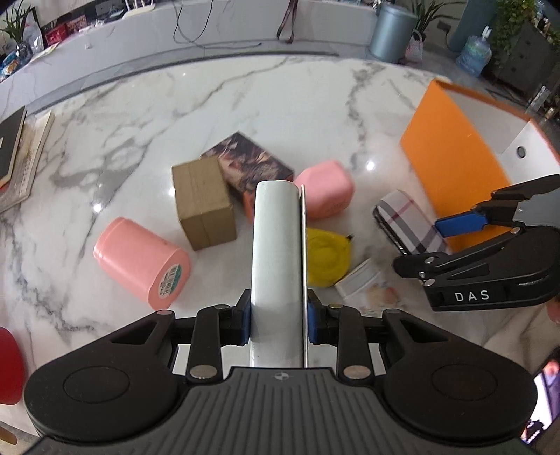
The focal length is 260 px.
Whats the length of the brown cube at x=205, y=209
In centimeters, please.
7.8 centimeters
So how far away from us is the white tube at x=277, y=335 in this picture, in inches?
4.8 inches
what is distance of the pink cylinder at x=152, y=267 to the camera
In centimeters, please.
17.5 centimeters
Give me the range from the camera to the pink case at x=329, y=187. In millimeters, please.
232 millimeters
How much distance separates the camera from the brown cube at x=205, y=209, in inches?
7.6 inches
